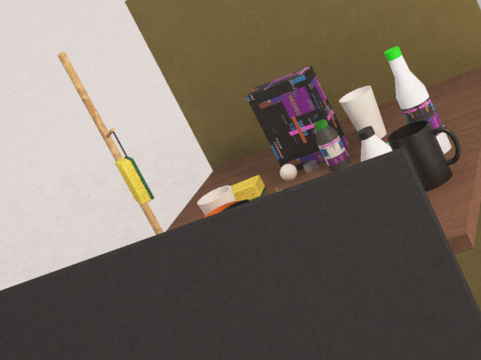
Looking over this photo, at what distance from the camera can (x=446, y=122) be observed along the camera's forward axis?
2.090 m

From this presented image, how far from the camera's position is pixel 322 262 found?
4.684 feet

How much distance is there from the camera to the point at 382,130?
2209 mm

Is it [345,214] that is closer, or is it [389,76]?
[345,214]

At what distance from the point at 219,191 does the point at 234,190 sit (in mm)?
148

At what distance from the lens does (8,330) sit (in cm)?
165.9

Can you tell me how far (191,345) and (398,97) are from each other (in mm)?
676

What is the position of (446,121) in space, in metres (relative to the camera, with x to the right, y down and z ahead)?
(0.448, -0.127, 2.097)

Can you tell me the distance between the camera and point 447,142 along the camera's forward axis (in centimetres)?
192.2

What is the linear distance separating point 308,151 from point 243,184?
172mm

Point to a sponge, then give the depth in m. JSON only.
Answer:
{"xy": [134, 180], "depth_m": 1.740}

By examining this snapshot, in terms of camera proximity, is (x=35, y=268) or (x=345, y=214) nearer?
(x=345, y=214)

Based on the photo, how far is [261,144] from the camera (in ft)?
8.594

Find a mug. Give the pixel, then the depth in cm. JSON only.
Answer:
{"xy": [425, 151], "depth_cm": 175.1}

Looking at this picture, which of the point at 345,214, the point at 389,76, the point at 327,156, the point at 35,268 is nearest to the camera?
the point at 345,214

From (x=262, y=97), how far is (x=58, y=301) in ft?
2.711

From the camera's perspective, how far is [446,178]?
177.3 cm

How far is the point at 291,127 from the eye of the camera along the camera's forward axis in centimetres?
224.3

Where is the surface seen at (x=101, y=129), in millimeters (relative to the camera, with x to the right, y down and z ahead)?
(-269, -98, 1857)
